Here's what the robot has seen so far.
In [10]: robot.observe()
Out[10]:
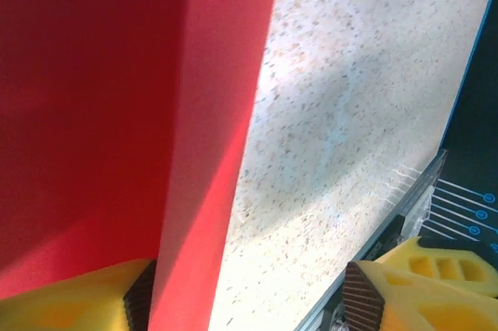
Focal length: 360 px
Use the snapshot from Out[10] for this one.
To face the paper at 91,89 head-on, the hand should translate 40 millimetres left and 45 millimetres up.
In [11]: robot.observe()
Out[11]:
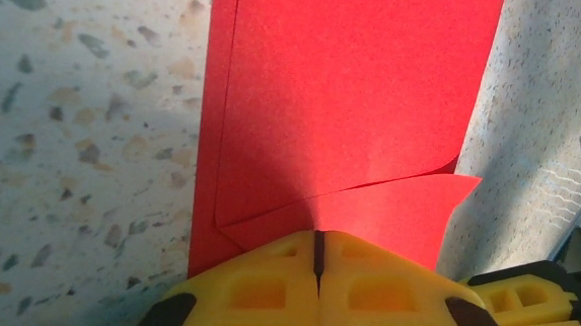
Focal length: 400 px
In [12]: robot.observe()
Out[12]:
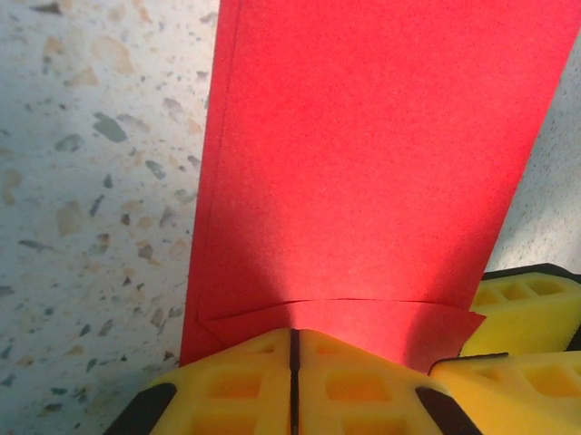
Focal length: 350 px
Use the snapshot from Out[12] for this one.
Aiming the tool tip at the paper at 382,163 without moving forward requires 22 millimetres right and 44 millimetres up.
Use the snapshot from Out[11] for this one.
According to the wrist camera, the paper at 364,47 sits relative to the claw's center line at 45 millimetres up.
